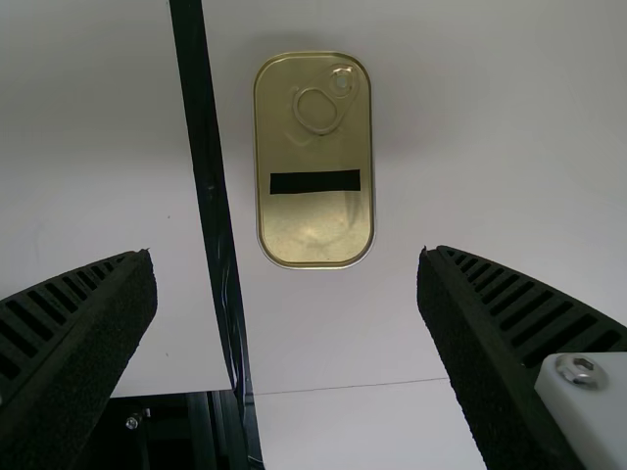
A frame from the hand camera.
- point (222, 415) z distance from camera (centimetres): 24.9
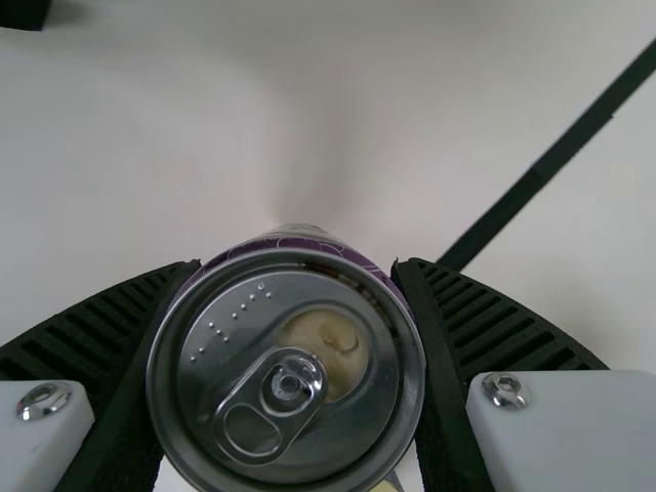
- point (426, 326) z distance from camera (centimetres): 8.7
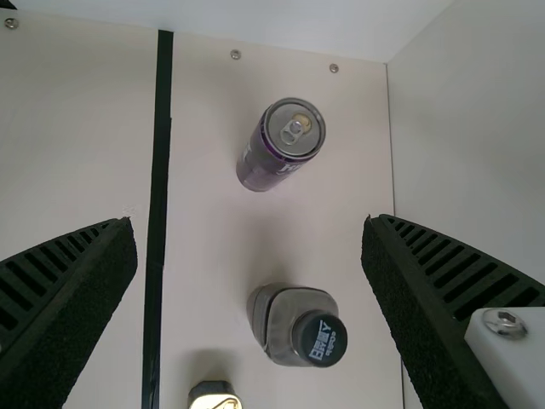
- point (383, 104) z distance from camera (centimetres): 48.4
